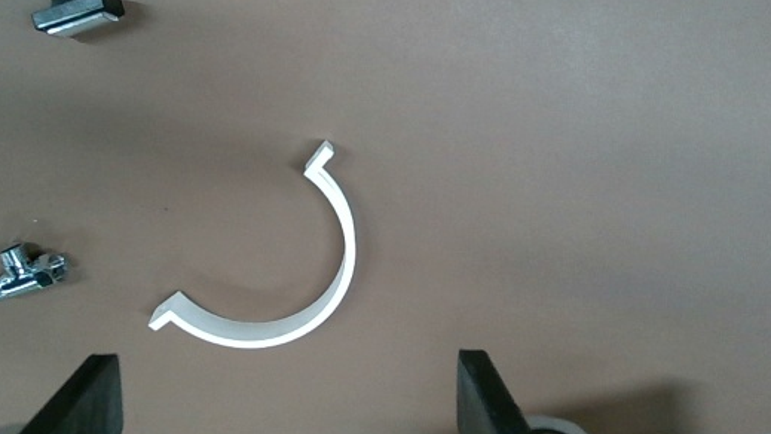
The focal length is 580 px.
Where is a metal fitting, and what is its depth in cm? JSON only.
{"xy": [24, 275], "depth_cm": 42.8}
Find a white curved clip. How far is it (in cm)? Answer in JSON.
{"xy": [220, 330], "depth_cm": 44.6}
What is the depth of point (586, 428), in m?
0.484
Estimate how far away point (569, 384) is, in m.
0.473
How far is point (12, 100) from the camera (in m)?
0.414
